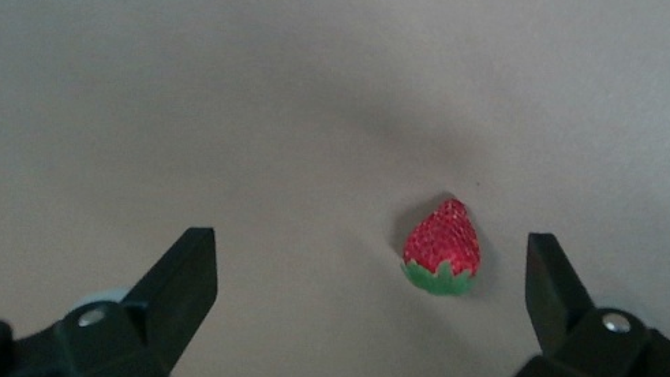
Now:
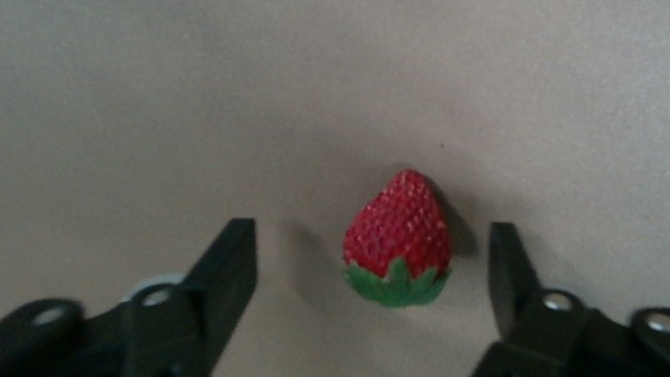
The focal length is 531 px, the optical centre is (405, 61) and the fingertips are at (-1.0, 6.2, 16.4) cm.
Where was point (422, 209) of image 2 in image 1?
[462, 228]
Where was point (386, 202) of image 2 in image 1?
[438, 221]
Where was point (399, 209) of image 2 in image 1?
[447, 227]
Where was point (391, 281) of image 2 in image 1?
[439, 277]
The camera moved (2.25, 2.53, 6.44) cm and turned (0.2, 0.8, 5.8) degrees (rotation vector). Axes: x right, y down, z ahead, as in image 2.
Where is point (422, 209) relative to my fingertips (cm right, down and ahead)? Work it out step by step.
Match in image 1: (462, 228)
Lens distortion: small
Without the rotation = (462, 228) rotated by (-0.2, -0.8, -5.8) degrees = (471, 224)
Shift in x = 471 - 422 = 49 px
Pixels from centre = 471 - 405 = 66 px
Depth = (focal length × move right - pixels from centre × move ahead) / shift = (531 × 2.25 - 66 × 6.44) / 49 = (1194.75 - 425.04) / 49 = 769.71 / 49 = 15.7 cm
Right of the camera = (x - centre x) × depth / focal length = (422 - 405) × 15.7 / 531 = 0.5 cm
Down from the camera = (y - centre y) × depth / focal length = (209 - 61) × 15.7 / 531 = 4.4 cm
From the fingertips = (right, down, depth) - fingertips = (0.5, 4.4, 15.7) - (-1.0, 6.2, 16.4) = (1.5, -1.8, -0.7) cm
Between the fingers? no
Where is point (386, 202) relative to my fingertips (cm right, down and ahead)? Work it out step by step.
Match in image 1: (438, 221)
Lens distortion: small
Without the rotation = (438, 221) rotated by (-0.2, -0.8, -5.8) degrees = (447, 219)
Shift in x = 447 - 386 = 61 px
Pixels from centre = 447 - 405 = 42 px
Depth = (focal length × move right - pixels from centre × move ahead) / shift = (531 × 2.25 - 42 × 6.44) / 61 = (1194.75 - 270.48) / 61 = 924.27 / 61 = 15.2 cm
Right of the camera = (x - centre x) × depth / focal length = (386 - 405) × 15.2 / 531 = -0.5 cm
Down from the camera = (y - centre y) × depth / focal length = (202 - 61) × 15.2 / 531 = 4.0 cm
From the fingertips = (right, down, depth) - fingertips = (-0.5, 4.0, 15.2) - (-1.0, 6.2, 16.4) = (0.5, -2.2, -1.2) cm
Between the fingers? no
